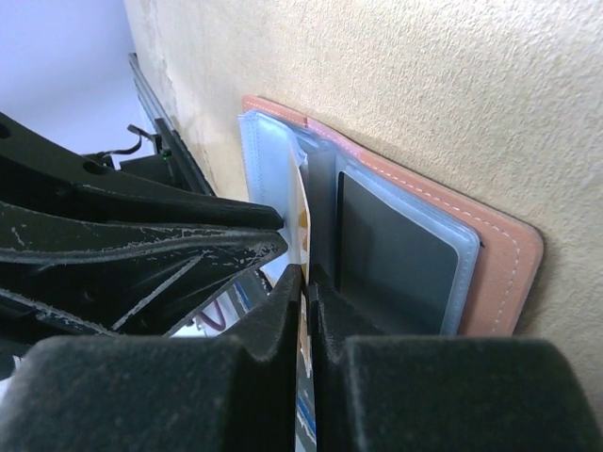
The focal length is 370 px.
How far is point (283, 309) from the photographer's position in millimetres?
95

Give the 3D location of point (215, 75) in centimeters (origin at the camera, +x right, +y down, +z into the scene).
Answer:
(-6.1, -10.2, 24.2)

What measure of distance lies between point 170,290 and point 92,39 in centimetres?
57.9

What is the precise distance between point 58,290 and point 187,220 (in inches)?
2.12

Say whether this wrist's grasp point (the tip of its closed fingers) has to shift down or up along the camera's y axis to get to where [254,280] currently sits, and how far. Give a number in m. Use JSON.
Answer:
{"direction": "down", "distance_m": 0.024}

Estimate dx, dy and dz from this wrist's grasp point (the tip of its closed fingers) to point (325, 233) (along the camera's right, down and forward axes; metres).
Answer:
(0.008, -0.015, -0.007)

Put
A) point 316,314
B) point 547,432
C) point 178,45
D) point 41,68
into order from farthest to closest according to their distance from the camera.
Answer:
point 41,68 > point 178,45 > point 316,314 > point 547,432

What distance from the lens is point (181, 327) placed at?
0.546 ft

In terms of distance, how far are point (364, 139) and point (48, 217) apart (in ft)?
0.359

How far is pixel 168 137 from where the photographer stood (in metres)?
0.452

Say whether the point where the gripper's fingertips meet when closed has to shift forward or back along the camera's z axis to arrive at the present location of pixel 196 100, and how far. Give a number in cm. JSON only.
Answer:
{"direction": "forward", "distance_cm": 15.7}

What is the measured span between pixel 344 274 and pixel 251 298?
0.622ft

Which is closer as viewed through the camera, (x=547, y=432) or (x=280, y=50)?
(x=547, y=432)

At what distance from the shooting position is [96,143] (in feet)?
2.174

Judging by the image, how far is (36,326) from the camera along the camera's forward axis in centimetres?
14.2

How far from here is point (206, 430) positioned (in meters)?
0.030

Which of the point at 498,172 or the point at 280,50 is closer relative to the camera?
the point at 498,172

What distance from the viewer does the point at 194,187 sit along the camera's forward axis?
14.87 inches

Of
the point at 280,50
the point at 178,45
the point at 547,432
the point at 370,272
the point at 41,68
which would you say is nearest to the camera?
the point at 547,432

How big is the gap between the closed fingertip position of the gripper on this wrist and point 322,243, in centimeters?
1.4

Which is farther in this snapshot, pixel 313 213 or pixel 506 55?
pixel 313 213

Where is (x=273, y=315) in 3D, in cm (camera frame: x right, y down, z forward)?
(-0.8, 2.1, 9.0)

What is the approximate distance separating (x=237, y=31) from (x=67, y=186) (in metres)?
0.113

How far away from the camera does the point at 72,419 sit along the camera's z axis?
0.099 feet

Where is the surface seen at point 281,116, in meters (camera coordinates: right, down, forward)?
(-0.012, -0.051, 0.165)

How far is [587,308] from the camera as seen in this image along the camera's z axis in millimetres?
72
